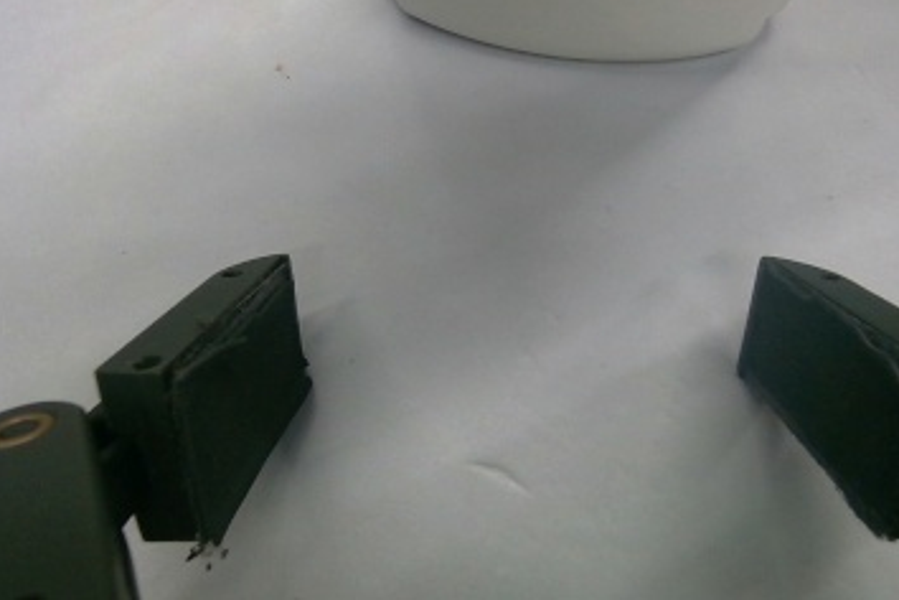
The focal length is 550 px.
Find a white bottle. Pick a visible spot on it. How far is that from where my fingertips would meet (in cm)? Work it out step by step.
Where the fingertips would meet: pixel (537, 305), depth ~ 11.2 cm
White bottle: pixel (587, 24), depth ~ 12.9 cm
Ahead = object depth - fingertip depth = 12.9 - 11.2 = 1.7 cm
Right of the fingertips ~ 1.4 cm
Down from the fingertips ~ -6.6 cm
Total distance = sqrt(ahead**2 + right**2 + down**2) = sqrt(1.7**2 + 1.4**2 + (-6.6)**2) = 7.0 cm
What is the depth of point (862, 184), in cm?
12.0
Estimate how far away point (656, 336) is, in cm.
10.4
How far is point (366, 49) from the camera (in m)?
0.14
